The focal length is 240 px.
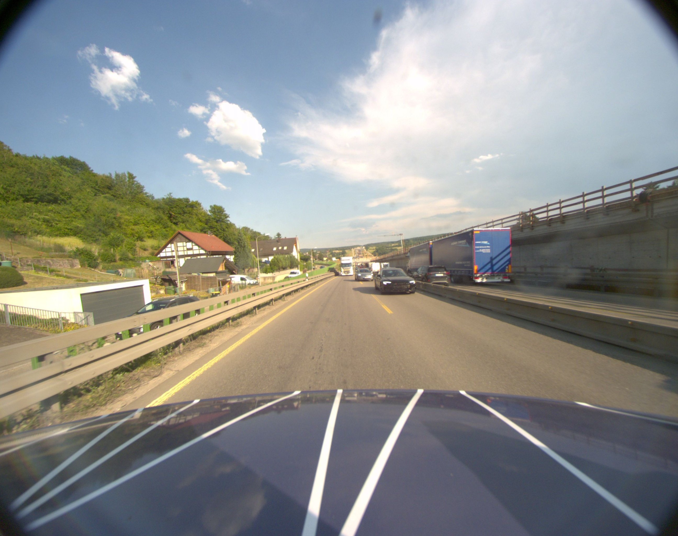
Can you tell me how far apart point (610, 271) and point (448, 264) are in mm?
9207

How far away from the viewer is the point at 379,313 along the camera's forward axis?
27.5 ft

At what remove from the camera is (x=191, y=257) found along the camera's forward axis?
42644mm

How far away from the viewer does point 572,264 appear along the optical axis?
1726 cm

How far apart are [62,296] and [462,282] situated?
2587 centimetres

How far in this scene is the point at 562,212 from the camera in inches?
651

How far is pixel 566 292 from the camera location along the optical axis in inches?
511

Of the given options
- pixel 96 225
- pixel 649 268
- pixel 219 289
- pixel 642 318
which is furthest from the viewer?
pixel 96 225

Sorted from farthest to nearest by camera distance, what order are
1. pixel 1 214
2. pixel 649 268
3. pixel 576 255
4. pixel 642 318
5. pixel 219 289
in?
pixel 1 214 → pixel 219 289 → pixel 576 255 → pixel 649 268 → pixel 642 318

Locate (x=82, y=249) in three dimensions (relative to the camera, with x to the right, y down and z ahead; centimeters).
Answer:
(-3218, -260, 2975)

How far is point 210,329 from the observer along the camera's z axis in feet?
16.9

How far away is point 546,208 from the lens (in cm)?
1789

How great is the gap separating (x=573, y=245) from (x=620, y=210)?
442 centimetres

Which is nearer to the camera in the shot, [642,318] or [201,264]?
[642,318]

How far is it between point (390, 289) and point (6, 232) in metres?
47.9

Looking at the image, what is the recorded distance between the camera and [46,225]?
35.6 meters

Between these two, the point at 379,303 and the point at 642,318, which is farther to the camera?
the point at 379,303

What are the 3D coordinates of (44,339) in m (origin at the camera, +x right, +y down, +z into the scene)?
(-14.56, 3.40, 11.70)

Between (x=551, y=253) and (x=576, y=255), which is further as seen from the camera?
(x=551, y=253)

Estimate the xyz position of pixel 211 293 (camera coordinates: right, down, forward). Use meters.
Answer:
(-12.32, 2.21, 22.76)

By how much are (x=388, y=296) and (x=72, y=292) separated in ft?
58.7

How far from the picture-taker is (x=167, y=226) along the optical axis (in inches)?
2572

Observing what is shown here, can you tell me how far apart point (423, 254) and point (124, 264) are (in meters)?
40.7
